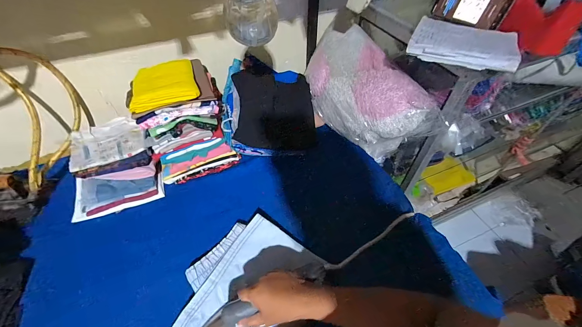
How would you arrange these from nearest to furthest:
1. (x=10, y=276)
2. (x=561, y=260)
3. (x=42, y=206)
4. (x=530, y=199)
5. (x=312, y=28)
1. (x=10, y=276)
2. (x=42, y=206)
3. (x=312, y=28)
4. (x=561, y=260)
5. (x=530, y=199)

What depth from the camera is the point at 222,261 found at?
20.32 inches

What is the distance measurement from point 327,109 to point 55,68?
0.710 m

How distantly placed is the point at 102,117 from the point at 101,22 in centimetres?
26.9

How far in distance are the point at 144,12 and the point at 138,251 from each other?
582mm

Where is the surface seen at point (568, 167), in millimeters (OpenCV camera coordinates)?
(2137, 28, 1929)

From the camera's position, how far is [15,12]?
52.4 cm

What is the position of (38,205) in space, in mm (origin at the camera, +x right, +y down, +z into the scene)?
(-629, 103, 623)

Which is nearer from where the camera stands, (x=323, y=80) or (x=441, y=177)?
(x=323, y=80)

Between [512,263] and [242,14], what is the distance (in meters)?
1.686

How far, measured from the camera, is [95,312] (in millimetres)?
506

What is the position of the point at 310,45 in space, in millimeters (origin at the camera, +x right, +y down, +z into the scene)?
(64, -394, 839)

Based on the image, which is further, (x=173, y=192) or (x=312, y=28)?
(x=312, y=28)

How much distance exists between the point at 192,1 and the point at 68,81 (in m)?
0.386

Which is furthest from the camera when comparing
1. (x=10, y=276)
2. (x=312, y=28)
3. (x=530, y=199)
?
(x=530, y=199)

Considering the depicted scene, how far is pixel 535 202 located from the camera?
66.34 inches

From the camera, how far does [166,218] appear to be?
0.632 metres

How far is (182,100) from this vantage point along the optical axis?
564mm

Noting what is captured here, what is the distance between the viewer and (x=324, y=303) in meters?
0.390

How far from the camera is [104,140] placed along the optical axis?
0.638 m

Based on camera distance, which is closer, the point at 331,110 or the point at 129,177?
the point at 129,177

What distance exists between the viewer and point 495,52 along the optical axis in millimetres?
507

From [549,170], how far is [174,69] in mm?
2851
